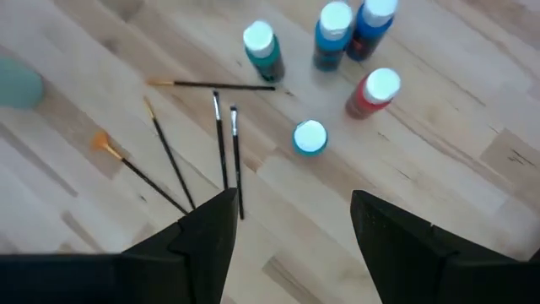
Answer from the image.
Prompt: Estimate the straight-line distance from the gripper tips to the teal paint bottle at 261,42. A rough figure will do. Write numbers in words.
Response: Eighteen centimetres

Prompt: What's the image-vertical offset of the red paint bottle at 374,94 from the gripper's line in the wrist camera? A rough figure will do. Write numbers in words.
Response: Two centimetres up

Prompt: Which way is the red paint bottle at 374,94 from the gripper, left or right?
Response: Right

Prompt: Still short of the red paint bottle at 374,94 after the jaws advance 6 centimetres straight ahead? True or false?
Response: True

